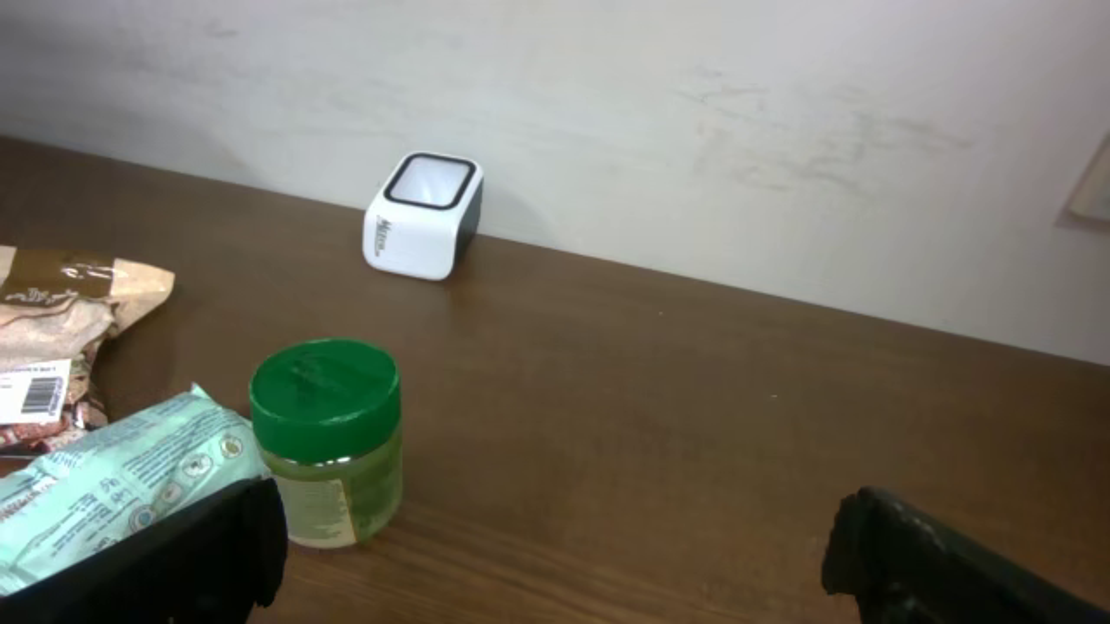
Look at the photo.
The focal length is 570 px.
<question>How much is the width of the green-lidded jar? Tell me briefly.</question>
<answer>Measured across, the green-lidded jar comes to 6.0 centimetres.</answer>
<question>What is the longest dimension of the green-lidded jar? Tell me briefly.</question>
<answer>The maximum extent of the green-lidded jar is roughly 10.0 centimetres.</answer>
